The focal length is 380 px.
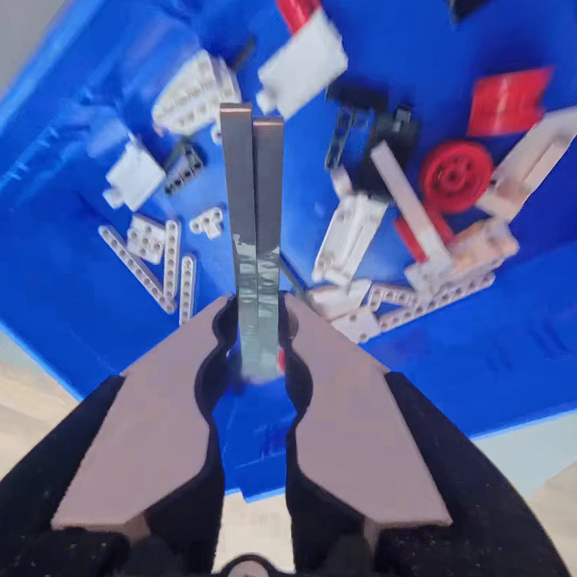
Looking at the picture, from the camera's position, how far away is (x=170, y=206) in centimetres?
24.7

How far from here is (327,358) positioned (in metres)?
0.100

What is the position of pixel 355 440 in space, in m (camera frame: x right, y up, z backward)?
(0.014, -0.031, -0.076)

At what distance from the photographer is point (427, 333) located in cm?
24.1

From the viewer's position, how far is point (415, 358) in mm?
228

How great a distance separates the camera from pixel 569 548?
135.0 cm

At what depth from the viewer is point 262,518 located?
1477 millimetres

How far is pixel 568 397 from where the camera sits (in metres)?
0.164

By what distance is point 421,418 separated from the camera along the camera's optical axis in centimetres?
8.2

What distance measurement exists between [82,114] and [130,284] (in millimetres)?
120

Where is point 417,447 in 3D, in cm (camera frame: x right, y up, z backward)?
(2.6, -3.2, -7.5)

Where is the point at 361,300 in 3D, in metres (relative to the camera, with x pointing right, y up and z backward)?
(0.048, -0.010, -0.259)

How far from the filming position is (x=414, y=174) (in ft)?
0.745
